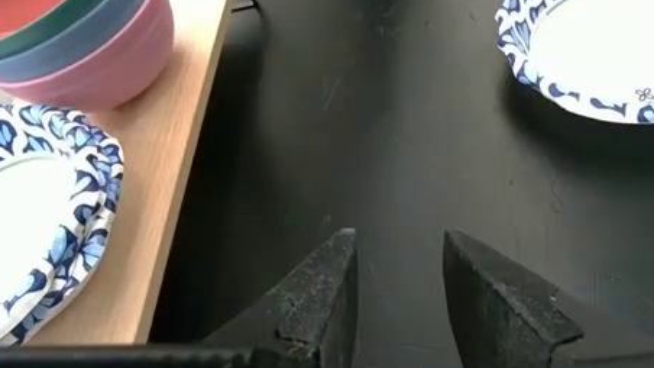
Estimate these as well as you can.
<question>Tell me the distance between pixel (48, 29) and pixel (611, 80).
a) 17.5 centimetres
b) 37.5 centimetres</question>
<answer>b</answer>
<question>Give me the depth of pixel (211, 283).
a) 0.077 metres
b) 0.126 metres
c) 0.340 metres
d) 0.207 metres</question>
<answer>c</answer>
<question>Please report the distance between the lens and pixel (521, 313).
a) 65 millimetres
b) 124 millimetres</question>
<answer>a</answer>
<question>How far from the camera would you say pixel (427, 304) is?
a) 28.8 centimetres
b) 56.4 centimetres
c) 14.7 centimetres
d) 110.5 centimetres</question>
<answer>a</answer>
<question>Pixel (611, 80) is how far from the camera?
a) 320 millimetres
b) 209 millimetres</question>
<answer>a</answer>
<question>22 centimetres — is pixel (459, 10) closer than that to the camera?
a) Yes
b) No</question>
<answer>b</answer>
